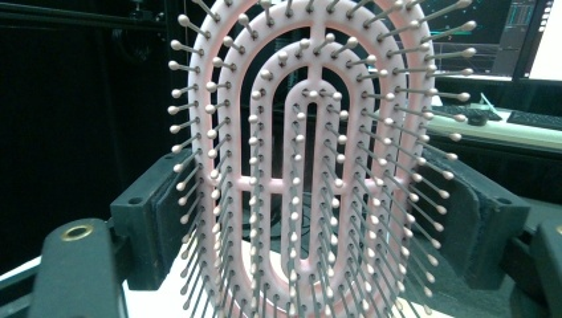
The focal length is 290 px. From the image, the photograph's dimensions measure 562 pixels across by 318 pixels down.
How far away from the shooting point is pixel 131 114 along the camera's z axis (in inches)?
50.58

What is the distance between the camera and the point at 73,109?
41.57 inches

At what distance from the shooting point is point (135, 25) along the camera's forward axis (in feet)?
3.46

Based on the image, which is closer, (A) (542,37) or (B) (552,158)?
(B) (552,158)

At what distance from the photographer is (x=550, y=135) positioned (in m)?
0.92

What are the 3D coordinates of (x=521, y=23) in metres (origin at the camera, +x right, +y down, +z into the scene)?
(0.941, -0.530, 1.118)

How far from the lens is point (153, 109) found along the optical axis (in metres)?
1.36

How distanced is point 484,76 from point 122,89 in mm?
1545

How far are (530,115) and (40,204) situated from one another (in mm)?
1865

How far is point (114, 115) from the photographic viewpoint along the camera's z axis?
1.21 m

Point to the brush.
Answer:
(312, 164)

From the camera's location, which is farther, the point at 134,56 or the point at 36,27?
the point at 134,56

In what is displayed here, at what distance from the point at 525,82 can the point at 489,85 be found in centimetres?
19.1

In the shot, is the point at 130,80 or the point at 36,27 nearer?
the point at 36,27

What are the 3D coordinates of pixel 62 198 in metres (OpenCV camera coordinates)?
(-0.820, 0.149, 1.077)

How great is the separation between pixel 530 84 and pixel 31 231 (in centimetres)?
197.4

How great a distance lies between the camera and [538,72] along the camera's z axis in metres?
1.14

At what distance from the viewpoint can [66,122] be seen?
104.1 cm
